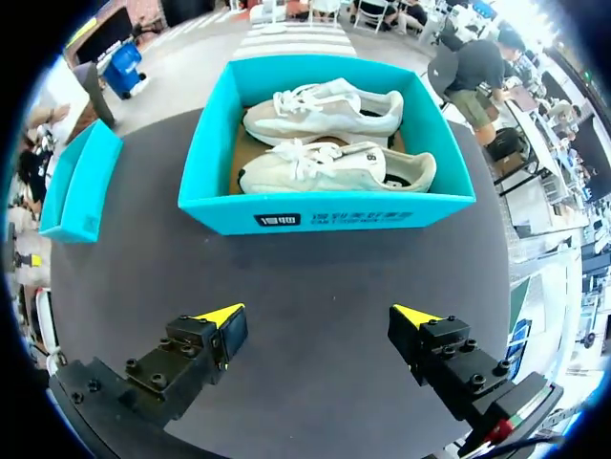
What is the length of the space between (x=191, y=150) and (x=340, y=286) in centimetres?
28.7

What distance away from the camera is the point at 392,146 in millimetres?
375

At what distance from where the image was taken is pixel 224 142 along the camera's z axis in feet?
0.954

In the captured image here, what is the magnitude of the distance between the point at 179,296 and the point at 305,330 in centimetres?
22.6

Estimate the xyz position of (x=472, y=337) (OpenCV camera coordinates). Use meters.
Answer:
(0.338, 0.224, 0.305)

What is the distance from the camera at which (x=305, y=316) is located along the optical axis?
0.295 m

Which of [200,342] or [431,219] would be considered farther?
[431,219]

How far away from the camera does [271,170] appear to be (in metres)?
0.265

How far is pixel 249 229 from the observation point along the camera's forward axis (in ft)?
0.946

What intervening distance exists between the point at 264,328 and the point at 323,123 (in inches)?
13.31

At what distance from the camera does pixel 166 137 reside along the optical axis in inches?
13.53

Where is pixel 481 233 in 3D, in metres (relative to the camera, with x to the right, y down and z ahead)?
(0.381, -0.004, 0.359)

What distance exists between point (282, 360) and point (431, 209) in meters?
0.320

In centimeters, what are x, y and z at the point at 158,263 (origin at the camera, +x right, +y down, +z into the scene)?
(-30.0, 5.3, 28.7)

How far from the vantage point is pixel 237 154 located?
34.3cm

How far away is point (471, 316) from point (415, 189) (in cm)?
31.5

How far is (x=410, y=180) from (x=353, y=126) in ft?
0.424

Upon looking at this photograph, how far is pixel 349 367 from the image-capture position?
11.07 inches

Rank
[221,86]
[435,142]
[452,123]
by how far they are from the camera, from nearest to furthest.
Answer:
[221,86], [435,142], [452,123]

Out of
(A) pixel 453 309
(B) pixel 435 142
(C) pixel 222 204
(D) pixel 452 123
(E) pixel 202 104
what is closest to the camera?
(C) pixel 222 204

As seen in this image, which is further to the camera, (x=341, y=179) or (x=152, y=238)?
(x=152, y=238)

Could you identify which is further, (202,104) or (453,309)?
(202,104)

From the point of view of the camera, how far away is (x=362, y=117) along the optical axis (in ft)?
0.893
